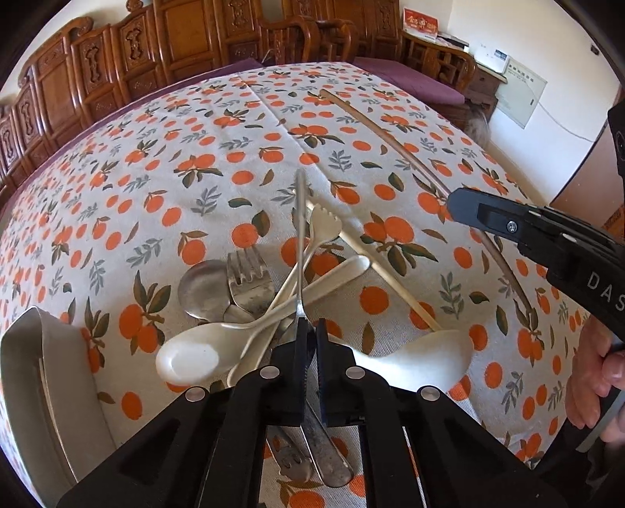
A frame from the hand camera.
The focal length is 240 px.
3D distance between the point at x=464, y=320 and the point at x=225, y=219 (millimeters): 205
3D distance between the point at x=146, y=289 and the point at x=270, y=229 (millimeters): 110
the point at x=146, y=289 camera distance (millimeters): 152
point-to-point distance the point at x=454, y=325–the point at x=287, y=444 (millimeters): 139
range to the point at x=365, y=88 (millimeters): 354
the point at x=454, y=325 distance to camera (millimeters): 151
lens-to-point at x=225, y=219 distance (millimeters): 185
